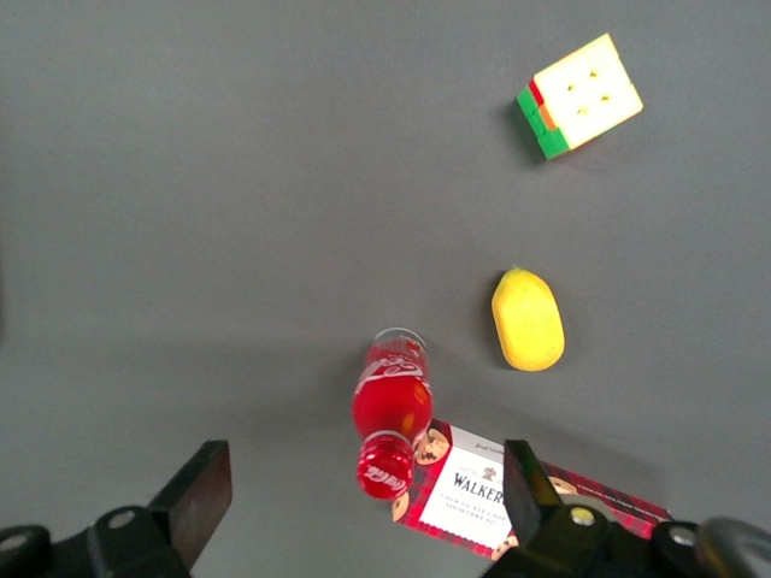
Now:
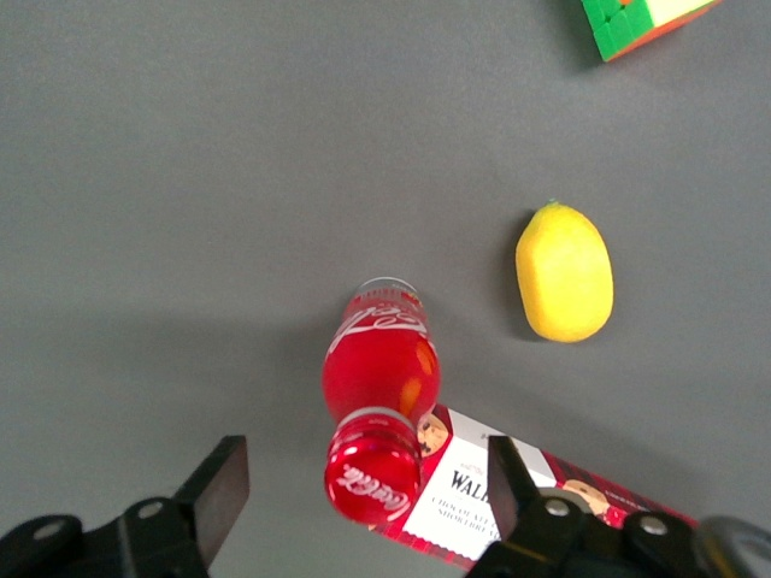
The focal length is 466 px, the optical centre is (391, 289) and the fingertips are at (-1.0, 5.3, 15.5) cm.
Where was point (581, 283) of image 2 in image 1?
[537, 329]
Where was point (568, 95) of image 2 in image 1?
[523, 184]
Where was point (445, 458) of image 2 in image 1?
[447, 463]
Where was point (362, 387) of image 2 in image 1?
[378, 416]
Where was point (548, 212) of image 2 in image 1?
[511, 276]
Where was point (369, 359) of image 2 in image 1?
[382, 398]
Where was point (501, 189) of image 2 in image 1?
[478, 256]
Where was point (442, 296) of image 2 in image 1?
[440, 339]
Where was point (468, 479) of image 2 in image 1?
[466, 479]
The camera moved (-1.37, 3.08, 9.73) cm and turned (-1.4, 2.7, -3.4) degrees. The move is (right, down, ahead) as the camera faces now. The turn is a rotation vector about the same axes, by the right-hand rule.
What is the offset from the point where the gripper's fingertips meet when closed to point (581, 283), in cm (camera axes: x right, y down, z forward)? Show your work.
Same point in image 1: (537, 329)
Lens distortion: small
Corrected for the turn = (537, 329) rotated by (1.4, -2.7, 3.4) degrees = (511, 325)
Disparity in x = 511 − 581 = -70 px
Pixels from centre = 511 − 391 = 120 px
Depth = (focal length × move right − pixels from centre × move ahead) / disparity = (466 × (-1.37) − 120 × 9.73) / (-70) = (-638.42 − 1167.6) / (-70) = -1806.02 / (-70) = 25.8 cm
Right of the camera = (x − centre x) × depth / focal length = (581 − 391) × 25.8 / 466 = 10.5 cm
Down from the camera = (y − centre y) × depth / focal length = (283 − 289) × 25.8 / 466 = -0.3 cm
From the fingertips = (right, down, depth) − fingertips = (10.5, -0.3, 25.8) − (-1.0, 5.3, 15.5) = (11.5, -5.6, 10.3) cm
Would closing now pinch that exact spot? no
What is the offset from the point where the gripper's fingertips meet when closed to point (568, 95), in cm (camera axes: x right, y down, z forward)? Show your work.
Same point in image 1: (523, 184)
Lens distortion: small
Corrected for the turn = (523, 184) rotated by (1.4, -2.7, 3.4) degrees = (507, 181)
Disparity in y = 181 − 95 = 86 px
Pixels from centre = 181 − 289 = -108 px
Depth = (focal length × move down − pixels from centre × move ahead) / disparity = (466 × 3.08 − (-108) × 9.73) / 86 = (1435.28 − (-1050.84)) / 86 = 2486.12 / 86 = 28.9 cm
Right of the camera ≈ 11.1 cm
Down from the camera ≈ -12.2 cm
From the fingertips = (right, down, depth) − fingertips = (11.1, -12.2, 28.9) − (-1.0, 5.3, 15.5) = (12.1, -17.5, 13.4) cm
Would closing now pinch that exact spot? no
